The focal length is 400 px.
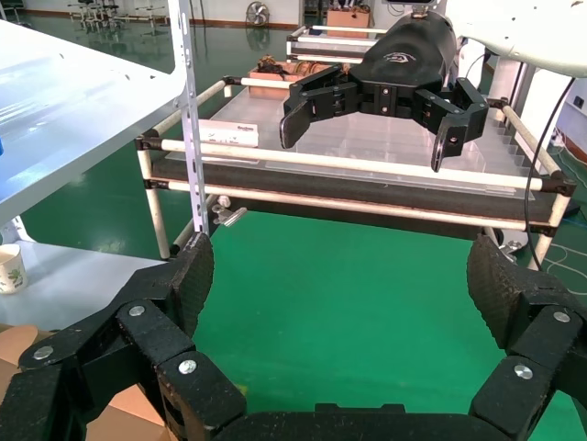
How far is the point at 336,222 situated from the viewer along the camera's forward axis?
2.682 ft

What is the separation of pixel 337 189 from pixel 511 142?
2.005ft

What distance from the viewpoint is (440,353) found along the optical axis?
1.820ft

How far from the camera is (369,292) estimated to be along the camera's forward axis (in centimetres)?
65.5

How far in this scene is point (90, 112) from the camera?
541 millimetres

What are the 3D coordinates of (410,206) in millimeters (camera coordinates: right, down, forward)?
(284, -34, 949)

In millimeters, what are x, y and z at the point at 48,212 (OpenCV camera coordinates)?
(-1315, -41, 2229)

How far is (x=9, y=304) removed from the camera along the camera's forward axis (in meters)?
0.802

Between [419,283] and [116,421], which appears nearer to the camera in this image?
[116,421]

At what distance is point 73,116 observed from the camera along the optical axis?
1.727 ft

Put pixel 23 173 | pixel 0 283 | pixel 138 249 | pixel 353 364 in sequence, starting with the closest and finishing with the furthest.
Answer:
pixel 23 173 → pixel 353 364 → pixel 0 283 → pixel 138 249

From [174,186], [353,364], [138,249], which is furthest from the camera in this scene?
[138,249]

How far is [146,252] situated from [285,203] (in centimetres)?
115.9

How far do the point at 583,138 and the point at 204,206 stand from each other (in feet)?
9.959

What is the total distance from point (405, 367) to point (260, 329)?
214mm

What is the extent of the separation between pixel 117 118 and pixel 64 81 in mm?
152

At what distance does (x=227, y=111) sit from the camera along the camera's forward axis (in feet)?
4.195

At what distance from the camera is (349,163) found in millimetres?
943

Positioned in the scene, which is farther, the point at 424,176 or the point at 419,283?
the point at 424,176

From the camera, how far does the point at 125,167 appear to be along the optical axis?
2653 millimetres

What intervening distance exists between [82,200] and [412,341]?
2.234 m

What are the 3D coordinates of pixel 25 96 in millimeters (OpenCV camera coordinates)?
(-358, -166, 558)

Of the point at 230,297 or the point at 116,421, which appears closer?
the point at 116,421
